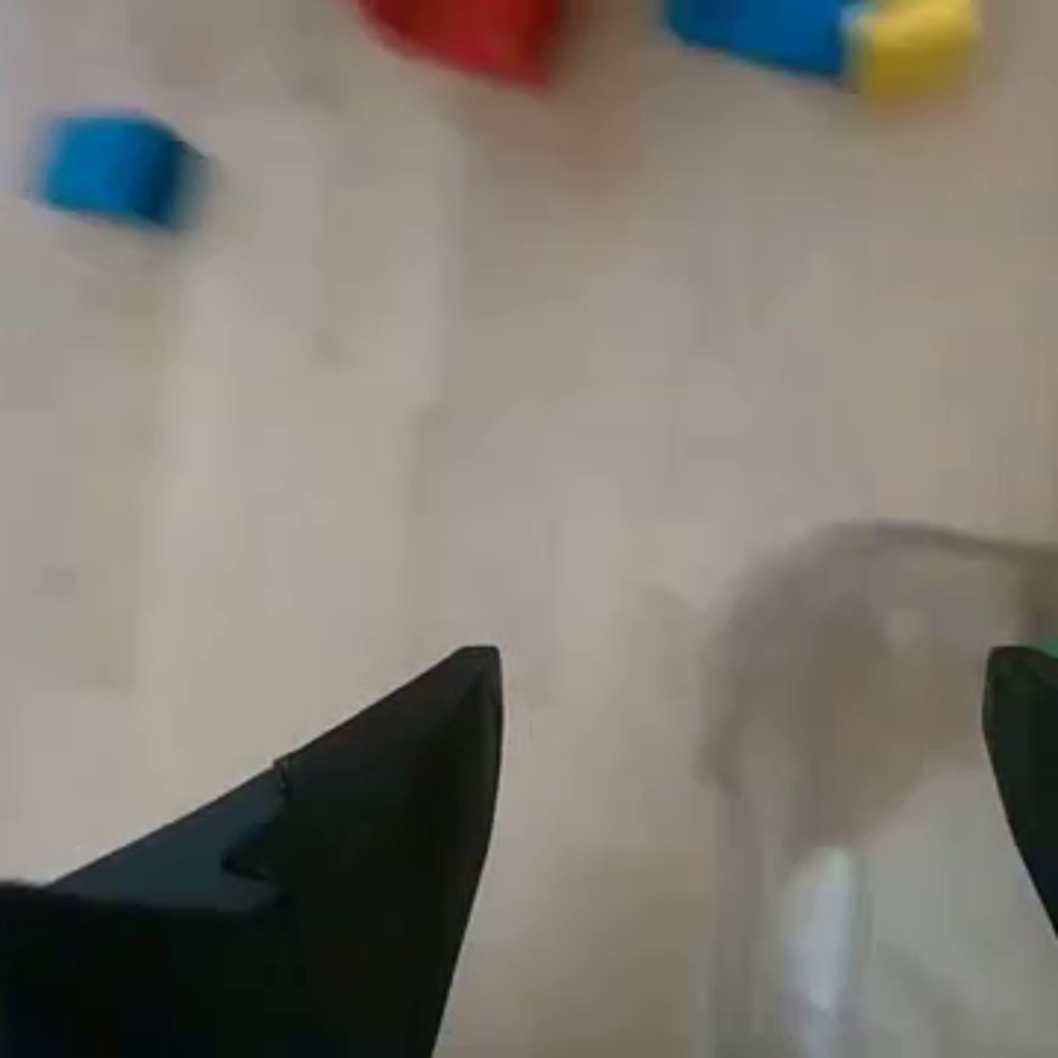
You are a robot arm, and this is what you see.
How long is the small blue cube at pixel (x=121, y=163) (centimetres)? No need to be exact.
That's around 5 cm.

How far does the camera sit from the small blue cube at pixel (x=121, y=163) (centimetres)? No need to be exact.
Estimated at 29 cm.

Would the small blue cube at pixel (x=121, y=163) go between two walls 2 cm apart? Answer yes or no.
No.

